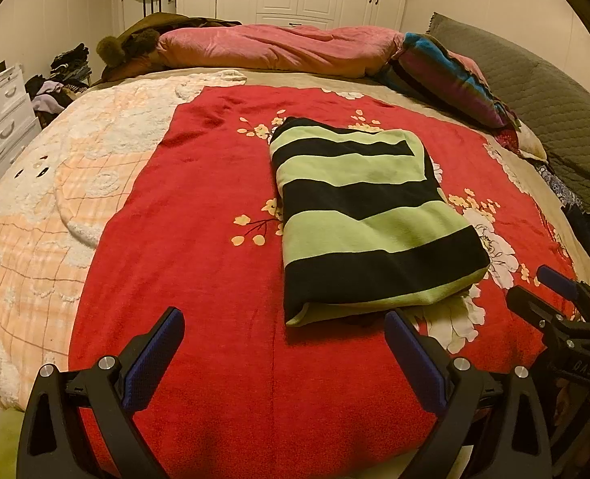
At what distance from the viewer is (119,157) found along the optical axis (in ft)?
1.062

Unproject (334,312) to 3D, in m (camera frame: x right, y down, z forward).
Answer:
(0.031, 0.056, 0.183)

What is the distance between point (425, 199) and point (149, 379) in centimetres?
25.5

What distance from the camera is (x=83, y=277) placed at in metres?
0.187

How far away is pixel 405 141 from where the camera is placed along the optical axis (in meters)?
0.287

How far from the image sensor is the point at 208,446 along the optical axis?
12.3cm

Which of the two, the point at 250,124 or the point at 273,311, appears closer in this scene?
the point at 273,311

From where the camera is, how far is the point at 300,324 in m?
0.182

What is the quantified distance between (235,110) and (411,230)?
14.99 inches

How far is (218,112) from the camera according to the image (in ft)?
1.254

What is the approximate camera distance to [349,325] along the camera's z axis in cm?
20.0

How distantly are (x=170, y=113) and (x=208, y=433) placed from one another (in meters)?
0.541

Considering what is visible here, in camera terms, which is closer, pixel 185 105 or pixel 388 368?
pixel 388 368

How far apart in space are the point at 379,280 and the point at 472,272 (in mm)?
93

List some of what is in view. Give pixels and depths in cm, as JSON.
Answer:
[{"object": "red blanket", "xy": [206, 259], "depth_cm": 21.8}, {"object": "striped garment", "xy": [372, 219], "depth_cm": 22.1}]

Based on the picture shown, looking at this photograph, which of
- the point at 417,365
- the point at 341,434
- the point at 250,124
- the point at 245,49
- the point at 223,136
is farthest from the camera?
the point at 245,49

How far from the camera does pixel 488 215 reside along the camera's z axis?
0.335 metres

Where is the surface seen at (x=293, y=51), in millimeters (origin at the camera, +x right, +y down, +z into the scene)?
(3, -632, 657)
